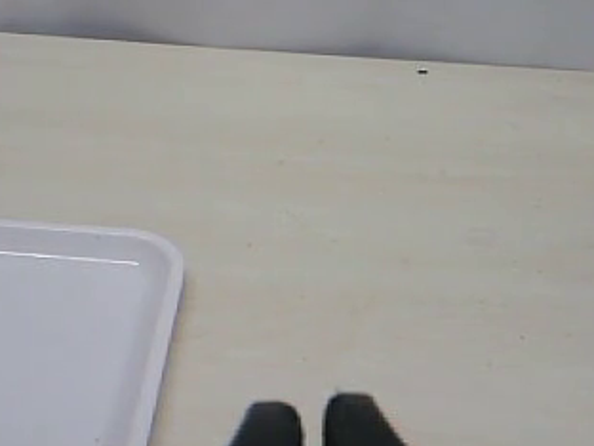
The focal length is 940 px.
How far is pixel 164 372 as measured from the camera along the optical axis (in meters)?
0.396

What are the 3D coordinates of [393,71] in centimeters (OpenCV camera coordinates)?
(6.7, -10.6, 66.1)

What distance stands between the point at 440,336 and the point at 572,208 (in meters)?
0.143

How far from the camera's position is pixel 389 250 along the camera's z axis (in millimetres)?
480

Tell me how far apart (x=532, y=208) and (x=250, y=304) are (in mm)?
180

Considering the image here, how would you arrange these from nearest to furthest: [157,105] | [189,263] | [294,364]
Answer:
[294,364], [189,263], [157,105]

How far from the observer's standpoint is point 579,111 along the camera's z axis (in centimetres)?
62.4

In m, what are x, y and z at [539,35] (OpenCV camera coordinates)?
(0.164, -0.127, 0.646)

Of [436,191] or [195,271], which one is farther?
[436,191]

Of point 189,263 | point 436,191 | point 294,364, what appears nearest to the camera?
point 294,364

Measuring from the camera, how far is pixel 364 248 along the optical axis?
480 mm

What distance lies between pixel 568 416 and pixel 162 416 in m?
0.167

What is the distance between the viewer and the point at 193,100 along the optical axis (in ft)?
1.991

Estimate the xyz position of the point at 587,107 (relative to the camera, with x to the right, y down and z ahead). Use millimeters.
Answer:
(192, -76, 630)

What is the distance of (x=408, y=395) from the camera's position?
39.4 cm

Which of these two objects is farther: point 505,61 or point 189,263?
point 505,61

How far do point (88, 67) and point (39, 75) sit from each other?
3.4 cm

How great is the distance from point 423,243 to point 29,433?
0.223 m

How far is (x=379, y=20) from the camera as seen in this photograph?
0.648m

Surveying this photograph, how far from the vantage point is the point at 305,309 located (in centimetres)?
43.6

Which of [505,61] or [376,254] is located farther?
[505,61]

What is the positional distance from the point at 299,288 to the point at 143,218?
9.8 cm

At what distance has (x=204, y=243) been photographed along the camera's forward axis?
476 mm
